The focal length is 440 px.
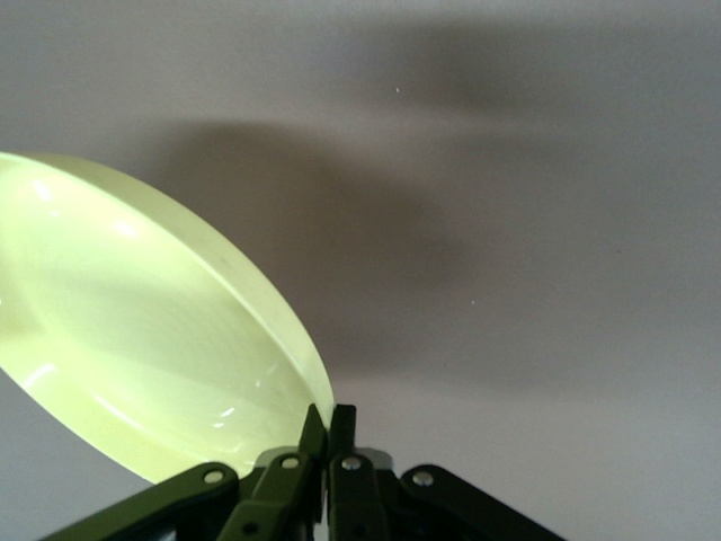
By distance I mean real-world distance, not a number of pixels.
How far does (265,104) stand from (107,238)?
0.115 m

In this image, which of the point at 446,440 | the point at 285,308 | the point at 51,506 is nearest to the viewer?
the point at 285,308

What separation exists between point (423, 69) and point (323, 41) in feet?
0.162

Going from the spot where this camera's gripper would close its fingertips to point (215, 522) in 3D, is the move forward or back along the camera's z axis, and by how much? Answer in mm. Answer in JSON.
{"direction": "back", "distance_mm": 58}

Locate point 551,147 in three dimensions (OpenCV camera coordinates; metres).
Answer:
(0.095, -0.063, 0.218)

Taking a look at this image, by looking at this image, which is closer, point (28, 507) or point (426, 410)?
point (426, 410)

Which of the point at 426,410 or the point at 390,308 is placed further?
the point at 426,410

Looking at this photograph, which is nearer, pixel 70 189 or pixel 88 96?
pixel 70 189

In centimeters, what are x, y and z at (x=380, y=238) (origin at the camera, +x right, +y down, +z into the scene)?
(1.0, -2.0, 25.6)

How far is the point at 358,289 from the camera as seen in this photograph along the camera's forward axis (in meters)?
0.275

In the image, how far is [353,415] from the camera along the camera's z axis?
0.491ft

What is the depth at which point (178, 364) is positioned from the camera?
17.4cm

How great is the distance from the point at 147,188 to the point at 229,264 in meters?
0.032

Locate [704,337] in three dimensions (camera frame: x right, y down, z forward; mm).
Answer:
(207, 40, 261)

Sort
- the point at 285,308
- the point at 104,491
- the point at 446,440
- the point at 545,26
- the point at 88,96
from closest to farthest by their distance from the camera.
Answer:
the point at 285,308, the point at 545,26, the point at 88,96, the point at 446,440, the point at 104,491

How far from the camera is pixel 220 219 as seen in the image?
26.2 centimetres

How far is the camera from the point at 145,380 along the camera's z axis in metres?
0.185

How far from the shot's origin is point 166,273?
5.82 inches

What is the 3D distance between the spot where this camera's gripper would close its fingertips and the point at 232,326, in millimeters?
55

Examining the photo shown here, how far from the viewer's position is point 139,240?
14.3 cm

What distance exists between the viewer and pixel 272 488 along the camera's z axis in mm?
107

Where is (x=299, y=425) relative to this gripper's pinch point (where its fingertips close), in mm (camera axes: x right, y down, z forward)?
(-15, 1, 8)

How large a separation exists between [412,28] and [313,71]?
5.1cm

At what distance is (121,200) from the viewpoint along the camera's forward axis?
0.113 m

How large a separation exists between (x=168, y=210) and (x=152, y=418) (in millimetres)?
119

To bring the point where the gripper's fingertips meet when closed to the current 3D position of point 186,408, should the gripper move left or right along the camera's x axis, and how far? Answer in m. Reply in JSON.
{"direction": "left", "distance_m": 0.066}

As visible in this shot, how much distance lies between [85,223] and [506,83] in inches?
7.39
